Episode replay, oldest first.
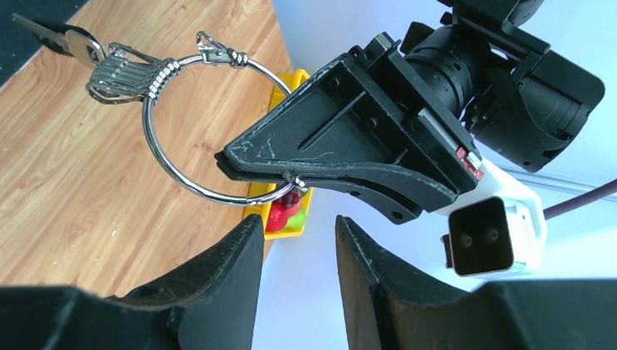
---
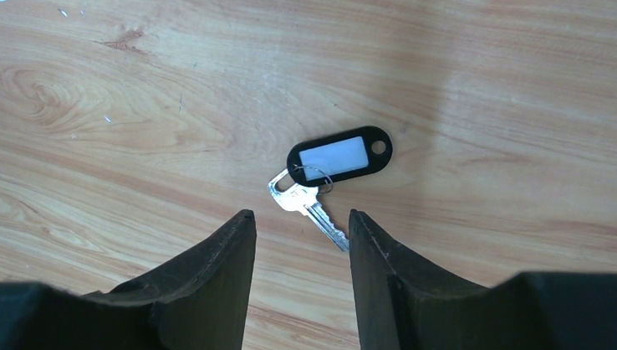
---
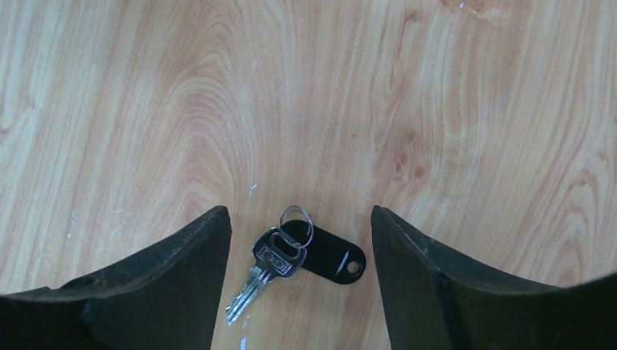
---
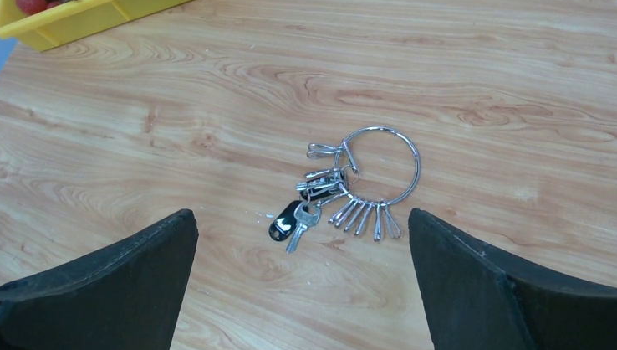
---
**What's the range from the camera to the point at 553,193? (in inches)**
From where the picture was taken, the point at 553,193 is about 12 inches away.

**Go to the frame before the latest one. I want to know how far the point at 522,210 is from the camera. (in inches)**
From where the picture was taken, the point at 522,210 is about 8 inches away.

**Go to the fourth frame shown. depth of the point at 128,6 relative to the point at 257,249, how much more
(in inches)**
Taking the point at 257,249 as the reference, the point at 128,6 is farther away by 5 inches.

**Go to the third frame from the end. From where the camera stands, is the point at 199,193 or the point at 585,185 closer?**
Between the point at 199,193 and the point at 585,185, the one that comes first in depth is the point at 585,185.

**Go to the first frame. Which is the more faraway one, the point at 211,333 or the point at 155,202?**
Measured from the camera, the farther of the point at 211,333 and the point at 155,202 is the point at 155,202.

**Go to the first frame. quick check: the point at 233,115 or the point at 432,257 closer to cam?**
Depth-wise, of the point at 233,115 and the point at 432,257, the nearer is the point at 233,115.

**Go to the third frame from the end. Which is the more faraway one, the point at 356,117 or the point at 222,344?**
Of the point at 356,117 and the point at 222,344, the one sitting further away is the point at 356,117.

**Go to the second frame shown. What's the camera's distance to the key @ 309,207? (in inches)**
From the lens, the key @ 309,207 is about 7 inches away.

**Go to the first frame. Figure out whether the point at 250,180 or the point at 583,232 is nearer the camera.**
Comparing the point at 583,232 with the point at 250,180, the nearer to the camera is the point at 250,180.

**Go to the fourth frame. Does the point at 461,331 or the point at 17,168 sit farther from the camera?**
As for the point at 461,331 and the point at 17,168, the farther away is the point at 17,168.

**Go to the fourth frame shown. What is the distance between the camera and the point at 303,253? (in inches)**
Relative to the camera, the point at 303,253 sits at a depth of 14 inches.

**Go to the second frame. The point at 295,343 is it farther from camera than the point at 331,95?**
yes

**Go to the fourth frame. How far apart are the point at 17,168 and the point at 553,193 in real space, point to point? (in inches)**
The vector from the point at 17,168 to the point at 553,193 has a length of 25 inches.

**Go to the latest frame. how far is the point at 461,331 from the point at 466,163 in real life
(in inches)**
Measured point to point, the point at 466,163 and the point at 461,331 are 11 inches apart.

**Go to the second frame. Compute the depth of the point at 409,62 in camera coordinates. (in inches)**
Along the camera's viewing axis, the point at 409,62 is 6 inches out.

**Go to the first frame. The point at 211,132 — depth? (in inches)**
The camera is separated from the point at 211,132 by 24 inches.

